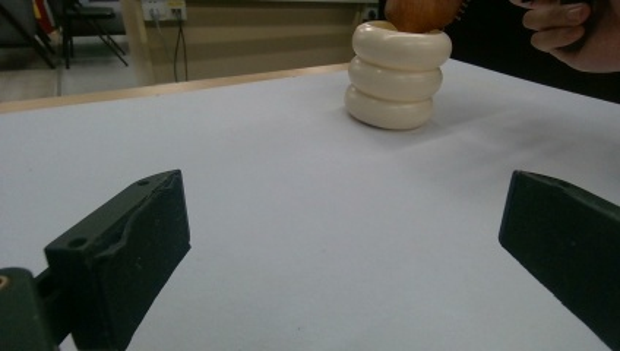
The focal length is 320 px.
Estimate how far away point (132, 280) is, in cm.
6.5
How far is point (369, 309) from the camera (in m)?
0.167
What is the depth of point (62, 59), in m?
2.809
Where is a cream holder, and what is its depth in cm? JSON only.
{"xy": [395, 72], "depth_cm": 31.9}
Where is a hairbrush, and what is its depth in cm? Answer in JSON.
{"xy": [418, 16], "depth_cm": 32.7}
